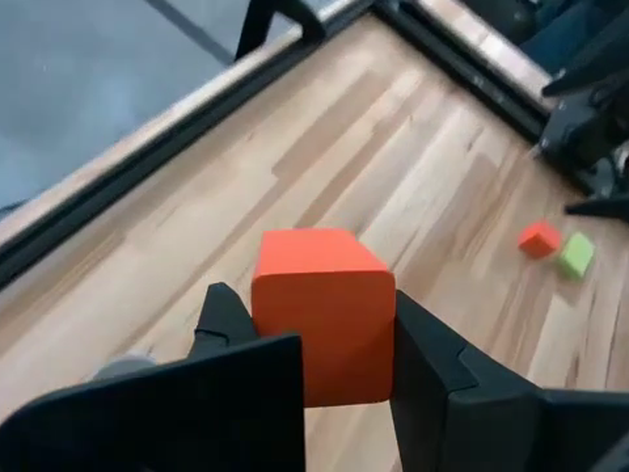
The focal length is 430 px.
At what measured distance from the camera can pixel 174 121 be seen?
0.414 metres

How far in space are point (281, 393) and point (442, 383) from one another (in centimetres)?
2.5

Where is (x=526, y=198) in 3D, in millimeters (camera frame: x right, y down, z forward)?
(281, -50, 554)

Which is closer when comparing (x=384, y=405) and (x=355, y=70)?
(x=384, y=405)

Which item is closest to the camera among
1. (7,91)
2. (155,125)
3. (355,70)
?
(155,125)

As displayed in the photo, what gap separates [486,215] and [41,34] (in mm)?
1599

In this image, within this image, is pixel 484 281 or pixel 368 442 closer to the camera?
pixel 368 442

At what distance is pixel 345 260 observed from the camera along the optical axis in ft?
0.314

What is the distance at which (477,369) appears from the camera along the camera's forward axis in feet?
0.222

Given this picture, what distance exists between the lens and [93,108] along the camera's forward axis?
138.4 cm

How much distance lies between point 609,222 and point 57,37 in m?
1.693

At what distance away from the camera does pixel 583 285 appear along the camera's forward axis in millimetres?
519

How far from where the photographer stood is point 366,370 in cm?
9.1

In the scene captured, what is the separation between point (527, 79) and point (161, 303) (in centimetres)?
65.6

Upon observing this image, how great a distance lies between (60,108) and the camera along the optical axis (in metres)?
1.346

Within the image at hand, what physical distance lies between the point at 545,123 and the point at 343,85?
32.4cm

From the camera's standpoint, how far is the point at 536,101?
63.4 cm

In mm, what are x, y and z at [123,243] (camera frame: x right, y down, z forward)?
(-158, 6, 356)

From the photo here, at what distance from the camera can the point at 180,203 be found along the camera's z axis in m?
0.388

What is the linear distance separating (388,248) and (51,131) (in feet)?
4.155

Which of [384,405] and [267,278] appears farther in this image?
[384,405]

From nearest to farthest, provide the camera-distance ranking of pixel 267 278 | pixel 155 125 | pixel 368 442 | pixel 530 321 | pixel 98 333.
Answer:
pixel 267 278
pixel 98 333
pixel 368 442
pixel 155 125
pixel 530 321

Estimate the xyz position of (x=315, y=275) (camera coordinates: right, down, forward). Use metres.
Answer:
(0.000, 0.008, 0.087)
